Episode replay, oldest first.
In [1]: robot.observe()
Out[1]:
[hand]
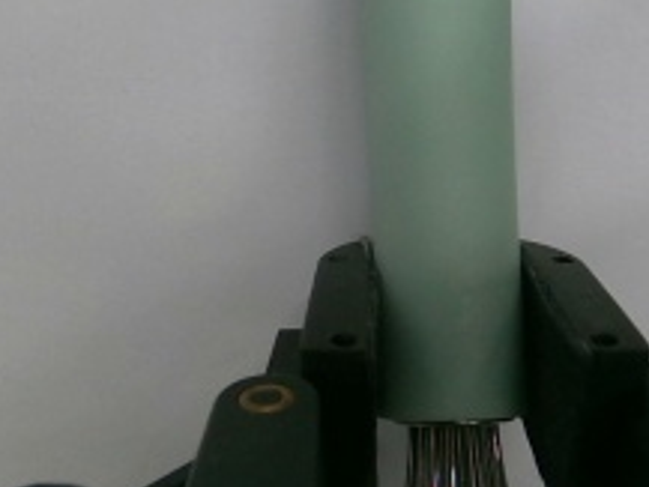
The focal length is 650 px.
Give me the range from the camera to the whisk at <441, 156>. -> 3.4 in
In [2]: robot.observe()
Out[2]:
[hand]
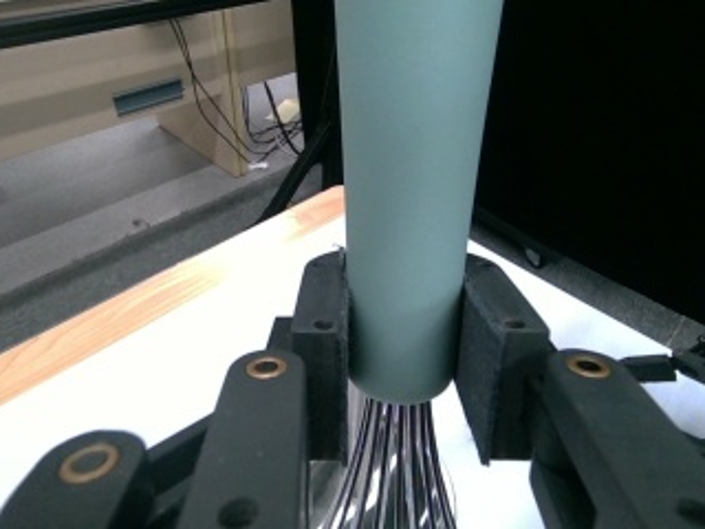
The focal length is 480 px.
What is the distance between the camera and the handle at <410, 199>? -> 3.1 in
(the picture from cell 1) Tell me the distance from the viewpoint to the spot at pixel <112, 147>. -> 4.8 in
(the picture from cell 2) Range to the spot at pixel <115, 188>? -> 68.2 in
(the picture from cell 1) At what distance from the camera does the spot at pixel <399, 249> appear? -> 3.5 in
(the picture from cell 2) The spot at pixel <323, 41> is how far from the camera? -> 50.9 in
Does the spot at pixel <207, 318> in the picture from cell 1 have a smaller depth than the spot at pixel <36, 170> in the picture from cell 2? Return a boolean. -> true
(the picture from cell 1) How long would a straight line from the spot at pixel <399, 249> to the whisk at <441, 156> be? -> 0.5 in
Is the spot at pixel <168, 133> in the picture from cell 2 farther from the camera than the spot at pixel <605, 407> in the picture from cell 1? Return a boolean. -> true
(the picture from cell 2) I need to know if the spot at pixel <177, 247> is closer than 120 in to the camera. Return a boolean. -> true
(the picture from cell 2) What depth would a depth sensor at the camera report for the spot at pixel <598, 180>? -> 33.6 in
